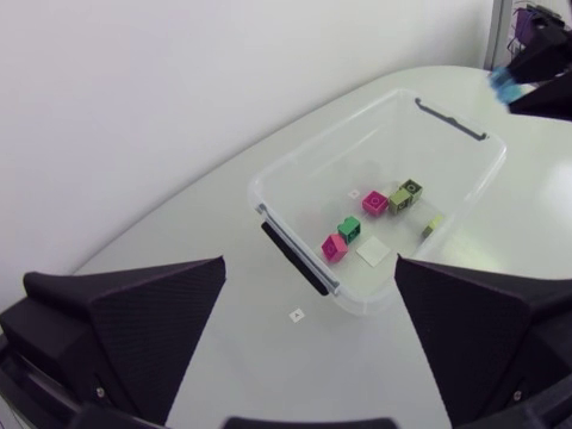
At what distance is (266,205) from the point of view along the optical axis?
27.6cm

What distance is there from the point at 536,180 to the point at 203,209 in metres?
0.708

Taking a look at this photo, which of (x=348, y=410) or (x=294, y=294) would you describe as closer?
(x=348, y=410)

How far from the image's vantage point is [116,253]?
515 mm

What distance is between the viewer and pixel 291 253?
251 mm

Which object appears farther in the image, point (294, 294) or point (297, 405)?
point (294, 294)

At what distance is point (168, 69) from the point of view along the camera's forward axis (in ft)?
1.317

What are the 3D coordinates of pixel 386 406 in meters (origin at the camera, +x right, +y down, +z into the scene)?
(0.122, 0.255, 0.268)

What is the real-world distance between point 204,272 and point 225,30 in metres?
0.486

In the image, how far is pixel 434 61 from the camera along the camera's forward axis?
79.6 centimetres

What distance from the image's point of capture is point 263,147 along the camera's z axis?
597mm

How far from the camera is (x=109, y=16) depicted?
0.896 ft

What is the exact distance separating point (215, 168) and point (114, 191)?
237 mm

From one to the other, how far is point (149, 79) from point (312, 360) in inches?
20.50

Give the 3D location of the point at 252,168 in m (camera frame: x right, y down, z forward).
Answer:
(-0.073, -0.096, 0.564)

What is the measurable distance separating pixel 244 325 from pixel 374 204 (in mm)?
280

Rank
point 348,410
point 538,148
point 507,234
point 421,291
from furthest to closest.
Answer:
point 538,148, point 507,234, point 348,410, point 421,291

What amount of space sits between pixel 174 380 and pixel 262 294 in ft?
1.124

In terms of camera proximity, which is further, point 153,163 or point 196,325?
point 153,163

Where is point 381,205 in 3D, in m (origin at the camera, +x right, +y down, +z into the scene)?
(0.154, -0.013, 0.416)

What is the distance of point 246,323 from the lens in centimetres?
38.1

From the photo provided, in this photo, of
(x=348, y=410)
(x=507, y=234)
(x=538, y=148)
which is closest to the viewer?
(x=348, y=410)

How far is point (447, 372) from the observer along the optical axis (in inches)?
2.43
